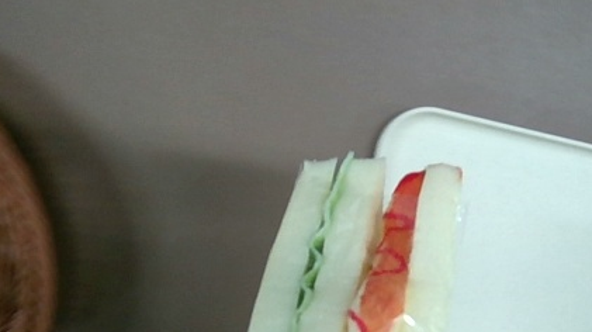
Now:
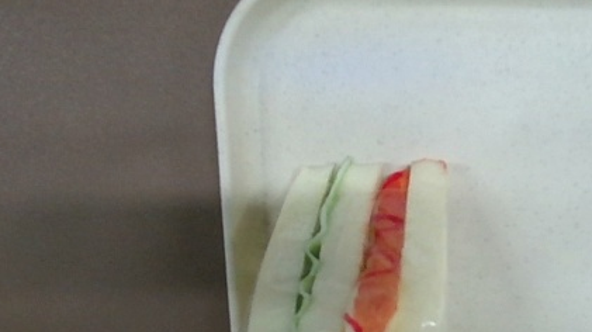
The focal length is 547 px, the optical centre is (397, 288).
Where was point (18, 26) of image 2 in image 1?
[282, 96]
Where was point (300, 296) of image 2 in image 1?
moved
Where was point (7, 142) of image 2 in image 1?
[260, 147]
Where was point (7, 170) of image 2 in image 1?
[256, 159]
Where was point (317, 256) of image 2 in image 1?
moved
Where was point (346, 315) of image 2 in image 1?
moved
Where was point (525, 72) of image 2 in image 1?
[506, 165]
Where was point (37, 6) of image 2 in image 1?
[294, 89]
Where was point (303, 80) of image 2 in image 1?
[409, 149]
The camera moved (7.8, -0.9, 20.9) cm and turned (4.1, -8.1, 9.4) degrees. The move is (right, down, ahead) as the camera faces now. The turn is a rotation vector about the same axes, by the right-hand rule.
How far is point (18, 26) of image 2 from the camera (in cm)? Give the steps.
Same point in image 1: (282, 96)
Lens distortion: small
Corrected for the turn = (282, 96) rotated by (-4.1, 8.1, -9.4) degrees = (337, 157)
Disparity in x = 337 - 18 = 319 px
Pixels from centre = 337 - 397 = -60 px
Depth = (focal length * move right - pixels from centre * move ahead) / disparity = (547 * 7.8 - (-60) * 20.9) / 319 = (4266.6 - (-1254)) / 319 = 5520.6 / 319 = 17.3 cm
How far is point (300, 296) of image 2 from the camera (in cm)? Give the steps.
Same point in image 1: it moved, so can't triangulate
Estimated depth ≈ 14.2 cm
